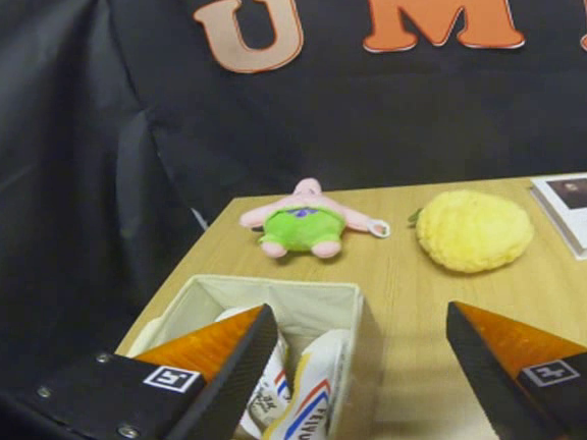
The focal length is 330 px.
Does the spot at pixel (x=243, y=218) sit beyond the 40cm mark from the camera? (Y/N) Y
Does the spot at pixel (x=463, y=117) sit beyond the 100cm mark from the camera? (Y/N) N
Does the spot at pixel (x=248, y=153) sit beyond the 160cm mark from the camera? (Y/N) N
